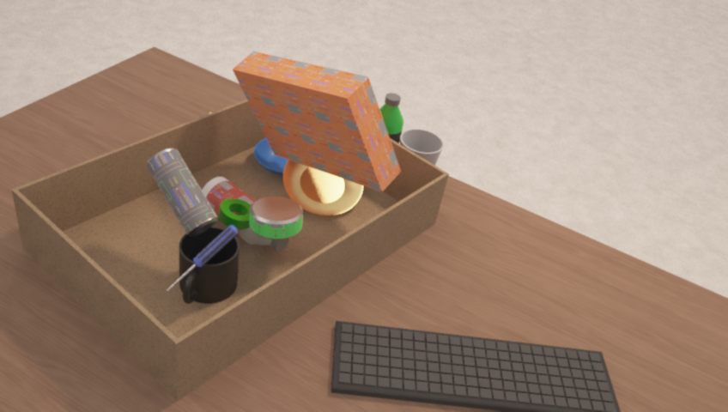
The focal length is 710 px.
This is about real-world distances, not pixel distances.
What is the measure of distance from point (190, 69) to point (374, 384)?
97.0 cm

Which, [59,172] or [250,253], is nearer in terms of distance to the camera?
[59,172]

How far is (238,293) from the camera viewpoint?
1.147 m

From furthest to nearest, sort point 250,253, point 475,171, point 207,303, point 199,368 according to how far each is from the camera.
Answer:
point 475,171 → point 250,253 → point 207,303 → point 199,368

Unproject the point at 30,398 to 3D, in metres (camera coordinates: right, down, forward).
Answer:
(-0.442, 0.256, 0.948)

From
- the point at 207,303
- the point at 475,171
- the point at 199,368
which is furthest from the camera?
the point at 475,171

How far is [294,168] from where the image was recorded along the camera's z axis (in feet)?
4.461

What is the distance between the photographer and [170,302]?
3.644 ft

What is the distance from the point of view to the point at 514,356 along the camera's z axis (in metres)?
1.113

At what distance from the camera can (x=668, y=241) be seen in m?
2.618

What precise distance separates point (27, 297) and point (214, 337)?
329mm

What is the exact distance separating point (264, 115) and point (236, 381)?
49.8 centimetres

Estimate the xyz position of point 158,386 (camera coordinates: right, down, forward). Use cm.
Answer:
(-28.5, 25.1, 99.2)

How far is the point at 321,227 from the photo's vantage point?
4.288 ft

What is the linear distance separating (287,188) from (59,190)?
0.390m

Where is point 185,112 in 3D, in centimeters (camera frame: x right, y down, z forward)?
(-38.5, -20.0, 153.8)

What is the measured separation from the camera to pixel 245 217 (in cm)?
116.4

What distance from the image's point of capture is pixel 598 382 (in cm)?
109.9

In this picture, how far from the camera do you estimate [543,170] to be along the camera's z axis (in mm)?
2866

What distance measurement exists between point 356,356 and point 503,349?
0.236 m

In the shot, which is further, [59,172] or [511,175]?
[511,175]

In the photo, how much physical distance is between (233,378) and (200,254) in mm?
188

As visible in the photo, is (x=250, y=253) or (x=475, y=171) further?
(x=475, y=171)
